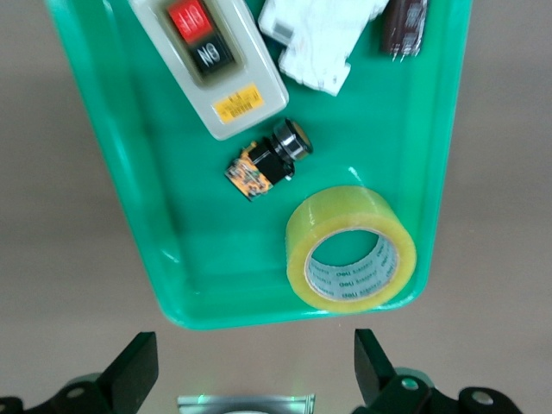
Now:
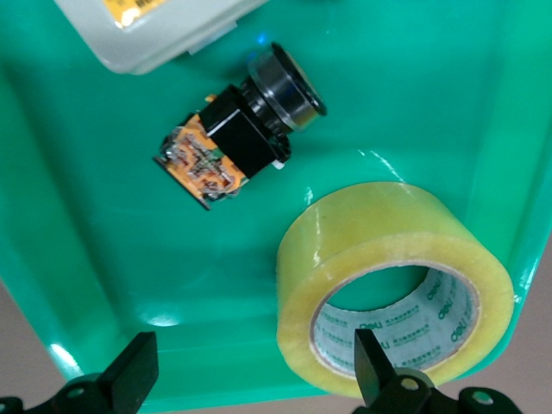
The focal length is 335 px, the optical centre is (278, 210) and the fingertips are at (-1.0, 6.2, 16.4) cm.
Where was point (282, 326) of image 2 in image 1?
[289, 266]
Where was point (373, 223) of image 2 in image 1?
[338, 208]
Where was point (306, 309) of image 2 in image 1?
[303, 254]
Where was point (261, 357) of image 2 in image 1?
[275, 296]
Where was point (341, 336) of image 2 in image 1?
[324, 278]
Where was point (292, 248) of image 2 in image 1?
[295, 223]
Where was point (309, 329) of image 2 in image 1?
[305, 267]
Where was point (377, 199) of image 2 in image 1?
[341, 195]
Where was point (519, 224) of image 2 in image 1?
[423, 209]
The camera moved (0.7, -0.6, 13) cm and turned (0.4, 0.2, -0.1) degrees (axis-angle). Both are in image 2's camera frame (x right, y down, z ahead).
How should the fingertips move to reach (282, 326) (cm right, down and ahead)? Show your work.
Match in image 1: (289, 266)
Lens distortion: small
Without the rotation = (289, 266) rotated by (-0.4, -0.2, 0.1) degrees = (288, 268)
Disparity in y = 268 - 326 = -58 px
Pixels from centre = 268 - 210 = 58 px
Depth = (focal length * move down - pixels from centre * move ahead) / disparity = (335 * (-0.6) - 58 * 13) / (-58) = (-201 - 754) / (-58) = -955 / (-58) = 16.5 cm
Right of the camera = (x - centre x) * depth / focal length = (282 - 278) * 16.5 / 335 = 0.2 cm
Down from the camera = (y - centre y) * depth / focal length = (326 - 210) * 16.5 / 335 = 5.7 cm
Offset = (right, down, depth) - fingertips = (0.2, 5.7, 16.5) - (-1.0, 6.2, 16.4) = (1.2, -0.5, 0.1) cm
If I closed now, would that point be between the fingertips? yes
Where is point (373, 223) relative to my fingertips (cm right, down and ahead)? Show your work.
Match in image 1: (338, 208)
Lens distortion: small
Without the rotation = (338, 208) rotated by (-0.4, -0.2, 0.1) degrees = (337, 210)
Disparity in x = 337 - 373 = -36 px
Pixels from centre = 337 - 278 = 59 px
Depth = (focal length * move right - pixels from centre * move ahead) / disparity = (335 * 0.7 - 59 * 13) / (-36) = (234.5 - 767) / (-36) = -532.5 / (-36) = 14.8 cm
Right of the camera = (x - centre x) * depth / focal length = (373 - 278) * 14.8 / 335 = 4.2 cm
Down from the camera = (y - centre y) * depth / focal length = (223 - 210) * 14.8 / 335 = 0.6 cm
Offset = (right, down, depth) - fingertips = (4.2, 0.6, 14.8) - (-1.0, 6.2, 16.4) = (5.2, -5.6, -1.6) cm
If I closed now, would that point be between the fingertips? no
